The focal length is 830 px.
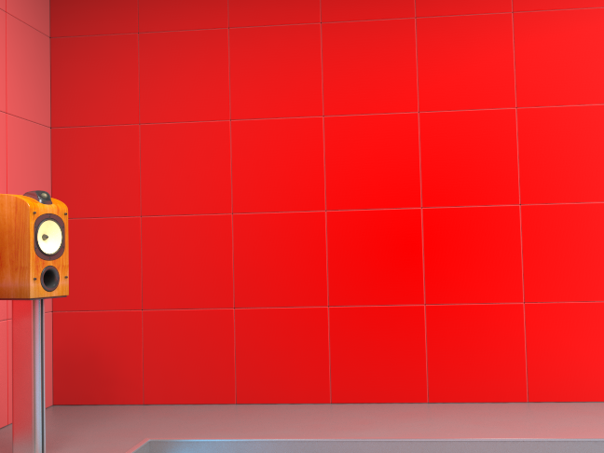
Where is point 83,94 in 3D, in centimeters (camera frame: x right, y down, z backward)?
(-119, -72, -452)

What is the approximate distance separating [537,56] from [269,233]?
1.66 meters

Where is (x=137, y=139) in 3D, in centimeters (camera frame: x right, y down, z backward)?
(-89, -47, -447)

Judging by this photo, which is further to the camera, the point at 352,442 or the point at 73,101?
the point at 73,101

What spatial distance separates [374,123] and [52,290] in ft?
6.22

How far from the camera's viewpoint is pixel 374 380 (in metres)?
4.27

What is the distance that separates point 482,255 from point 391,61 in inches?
43.9

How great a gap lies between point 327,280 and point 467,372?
2.80 ft

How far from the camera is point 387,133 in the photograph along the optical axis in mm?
4298

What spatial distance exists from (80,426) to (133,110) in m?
1.66

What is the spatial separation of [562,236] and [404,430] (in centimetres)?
133

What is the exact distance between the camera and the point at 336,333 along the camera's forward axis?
4305 mm

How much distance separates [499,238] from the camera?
13.8ft

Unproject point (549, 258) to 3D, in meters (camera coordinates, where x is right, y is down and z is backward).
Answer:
(1.26, 0.16, -4.17)

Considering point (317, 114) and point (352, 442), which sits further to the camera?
point (317, 114)

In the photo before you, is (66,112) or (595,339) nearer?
(595,339)

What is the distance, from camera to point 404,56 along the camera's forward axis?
430cm

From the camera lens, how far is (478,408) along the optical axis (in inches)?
160

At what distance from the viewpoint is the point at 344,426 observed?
3748 mm

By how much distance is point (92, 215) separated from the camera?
14.8 ft

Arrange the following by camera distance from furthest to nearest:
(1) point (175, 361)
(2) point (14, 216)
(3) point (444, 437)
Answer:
1. (1) point (175, 361)
2. (3) point (444, 437)
3. (2) point (14, 216)

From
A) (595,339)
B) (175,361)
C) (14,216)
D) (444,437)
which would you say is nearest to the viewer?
(14,216)

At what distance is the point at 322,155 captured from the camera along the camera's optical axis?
434 cm
